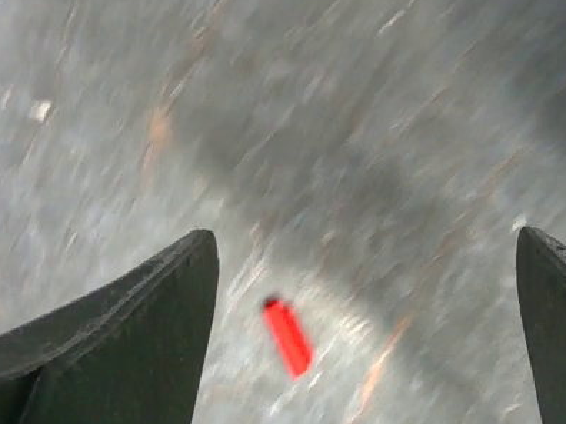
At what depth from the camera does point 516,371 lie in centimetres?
34.8

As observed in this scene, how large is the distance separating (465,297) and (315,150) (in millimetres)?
118

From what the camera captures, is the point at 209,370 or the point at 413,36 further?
the point at 209,370

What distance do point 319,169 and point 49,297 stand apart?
153 mm

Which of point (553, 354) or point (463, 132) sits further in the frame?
point (463, 132)

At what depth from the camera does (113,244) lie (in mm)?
334

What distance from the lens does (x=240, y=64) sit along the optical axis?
316 millimetres

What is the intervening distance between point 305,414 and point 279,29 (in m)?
0.209

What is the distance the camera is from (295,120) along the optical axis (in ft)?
1.055

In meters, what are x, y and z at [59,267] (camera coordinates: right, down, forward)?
(-0.112, 0.028, 0.336)

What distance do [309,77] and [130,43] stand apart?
90 millimetres

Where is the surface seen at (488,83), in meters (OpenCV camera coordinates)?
(0.110, -0.069, 0.317)

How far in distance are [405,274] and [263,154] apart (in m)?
0.101

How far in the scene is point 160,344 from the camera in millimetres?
113

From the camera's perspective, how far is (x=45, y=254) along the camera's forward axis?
335 mm

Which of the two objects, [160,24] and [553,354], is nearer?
[553,354]

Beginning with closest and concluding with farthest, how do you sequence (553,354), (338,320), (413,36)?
(553,354)
(413,36)
(338,320)

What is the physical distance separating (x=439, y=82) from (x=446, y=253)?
9.4 cm

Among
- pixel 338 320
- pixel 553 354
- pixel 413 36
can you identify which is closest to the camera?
pixel 553 354

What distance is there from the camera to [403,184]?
32.7 centimetres

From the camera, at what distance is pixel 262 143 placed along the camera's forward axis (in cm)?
32.4

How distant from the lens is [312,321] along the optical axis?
0.341 metres

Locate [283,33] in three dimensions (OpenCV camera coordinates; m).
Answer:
(0.001, -0.091, 0.313)
